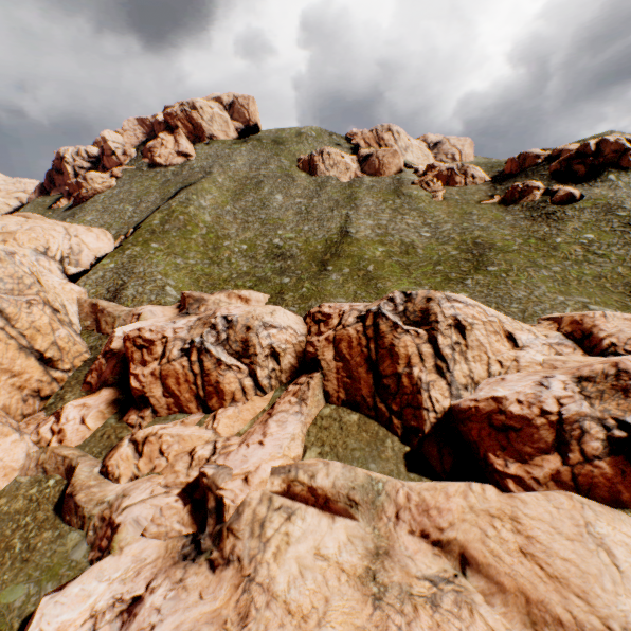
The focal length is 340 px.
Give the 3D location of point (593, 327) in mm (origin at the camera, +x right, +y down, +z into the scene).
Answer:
(22340, 994, 27787)

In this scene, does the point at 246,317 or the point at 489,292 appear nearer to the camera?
the point at 246,317

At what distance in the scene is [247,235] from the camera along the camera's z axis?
6210cm

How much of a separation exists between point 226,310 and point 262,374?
7.64 meters

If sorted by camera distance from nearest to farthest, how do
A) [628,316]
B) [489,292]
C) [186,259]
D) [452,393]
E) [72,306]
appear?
[452,393], [628,316], [489,292], [72,306], [186,259]

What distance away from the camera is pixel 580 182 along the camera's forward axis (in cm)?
5606

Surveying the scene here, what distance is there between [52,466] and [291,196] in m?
61.7

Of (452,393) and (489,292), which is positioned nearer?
(452,393)

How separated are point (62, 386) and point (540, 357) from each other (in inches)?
1789

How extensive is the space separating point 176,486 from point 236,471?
515cm

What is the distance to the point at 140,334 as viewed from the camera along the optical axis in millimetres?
31805

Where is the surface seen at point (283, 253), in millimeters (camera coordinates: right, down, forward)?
(-5344, -10101, 55544)

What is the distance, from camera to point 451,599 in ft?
47.7

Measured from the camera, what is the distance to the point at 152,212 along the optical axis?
68.4 m

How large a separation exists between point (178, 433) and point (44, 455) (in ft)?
38.0

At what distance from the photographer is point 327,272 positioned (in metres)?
48.3

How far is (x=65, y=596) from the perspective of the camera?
1628cm

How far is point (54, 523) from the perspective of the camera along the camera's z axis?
2214cm

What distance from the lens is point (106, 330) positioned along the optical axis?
41282 mm

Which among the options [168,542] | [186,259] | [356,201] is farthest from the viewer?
[356,201]

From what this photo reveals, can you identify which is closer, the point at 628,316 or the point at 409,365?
the point at 409,365

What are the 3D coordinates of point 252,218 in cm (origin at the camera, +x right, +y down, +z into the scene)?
(-1238, -1889, 6642)

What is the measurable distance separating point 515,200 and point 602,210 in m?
12.8
